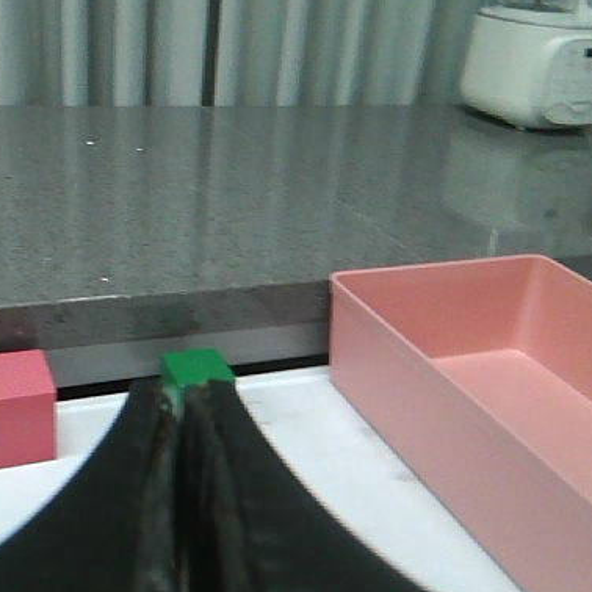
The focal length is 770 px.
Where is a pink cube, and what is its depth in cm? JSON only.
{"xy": [10, 390], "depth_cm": 54.9}
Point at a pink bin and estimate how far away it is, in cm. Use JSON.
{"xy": [528, 393], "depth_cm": 69.8}
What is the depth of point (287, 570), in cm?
7.0
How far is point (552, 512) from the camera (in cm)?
45.0
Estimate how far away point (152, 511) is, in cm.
8.3
